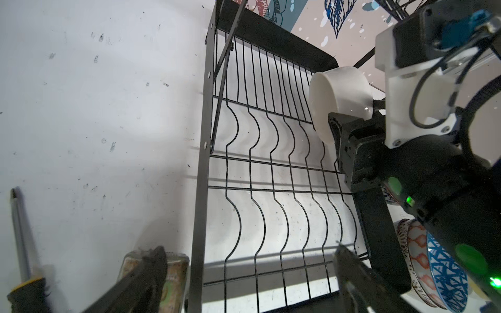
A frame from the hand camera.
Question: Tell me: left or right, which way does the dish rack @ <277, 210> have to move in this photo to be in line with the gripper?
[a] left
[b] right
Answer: [a] left

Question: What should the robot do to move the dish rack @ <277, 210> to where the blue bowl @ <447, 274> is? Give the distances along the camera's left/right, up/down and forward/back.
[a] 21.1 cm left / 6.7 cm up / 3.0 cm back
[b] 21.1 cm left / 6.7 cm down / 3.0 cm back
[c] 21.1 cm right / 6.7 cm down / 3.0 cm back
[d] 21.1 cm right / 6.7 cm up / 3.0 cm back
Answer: [c] 21.1 cm right / 6.7 cm down / 3.0 cm back

